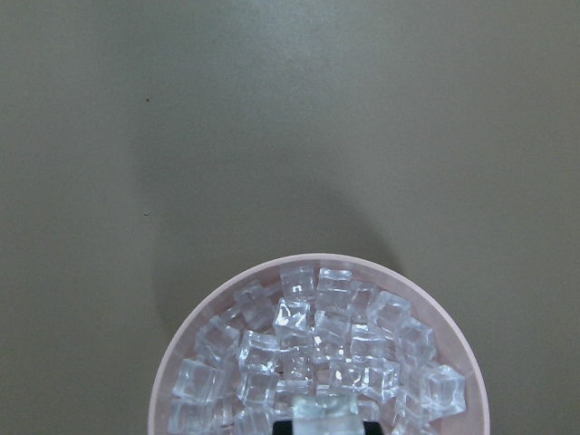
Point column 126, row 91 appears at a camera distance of 0.353 m.
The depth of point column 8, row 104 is 0.351 m.
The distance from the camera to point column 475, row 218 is 0.351 m.
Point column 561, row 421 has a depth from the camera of 0.343 m.
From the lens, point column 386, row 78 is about 0.356 m away.
